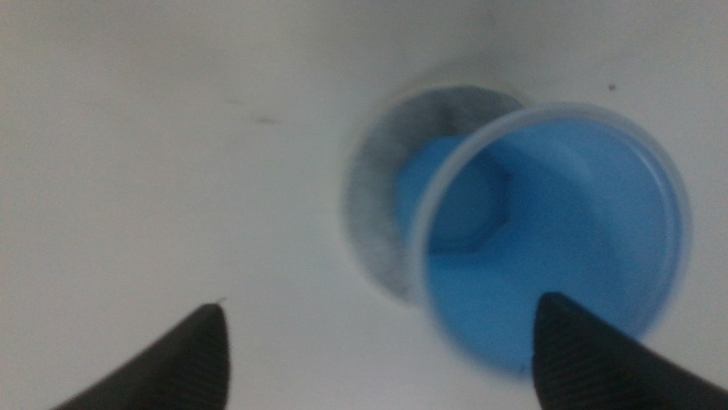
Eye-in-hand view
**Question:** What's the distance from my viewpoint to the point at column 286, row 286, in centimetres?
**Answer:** Approximately 20.0 cm

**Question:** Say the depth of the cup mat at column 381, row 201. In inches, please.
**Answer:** Approximately 7.8 in

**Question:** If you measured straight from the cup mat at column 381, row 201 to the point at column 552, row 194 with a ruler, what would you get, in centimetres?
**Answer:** Approximately 6.4 cm

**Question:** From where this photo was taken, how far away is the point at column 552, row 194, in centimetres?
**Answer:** Approximately 19.3 cm

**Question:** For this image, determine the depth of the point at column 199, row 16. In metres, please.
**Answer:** Approximately 0.177 m

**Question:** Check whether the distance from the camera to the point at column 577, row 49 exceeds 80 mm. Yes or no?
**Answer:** Yes

